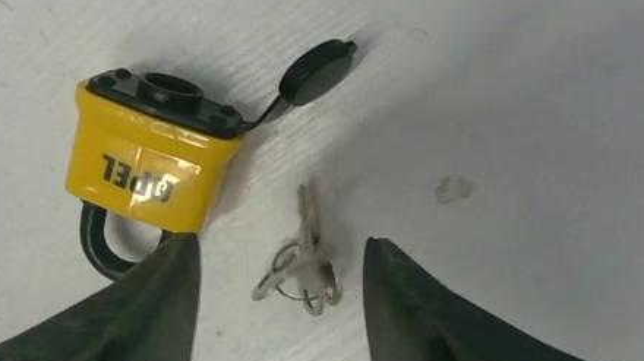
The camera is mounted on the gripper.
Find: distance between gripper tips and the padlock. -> It's 5.2 centimetres.
